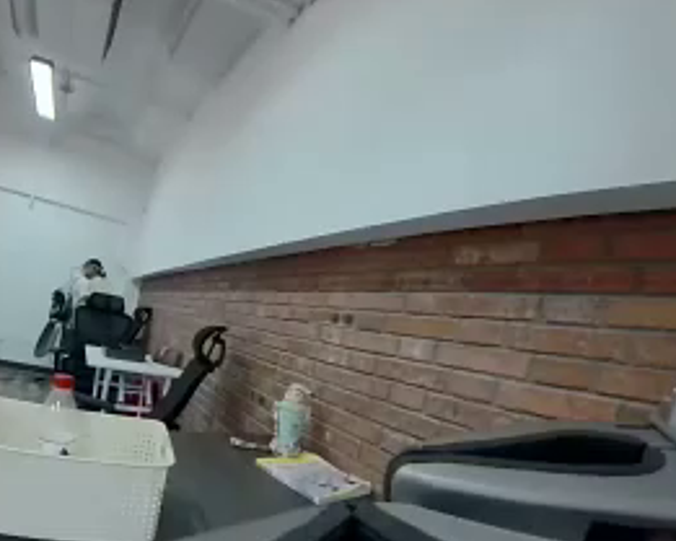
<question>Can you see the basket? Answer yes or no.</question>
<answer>Yes</answer>
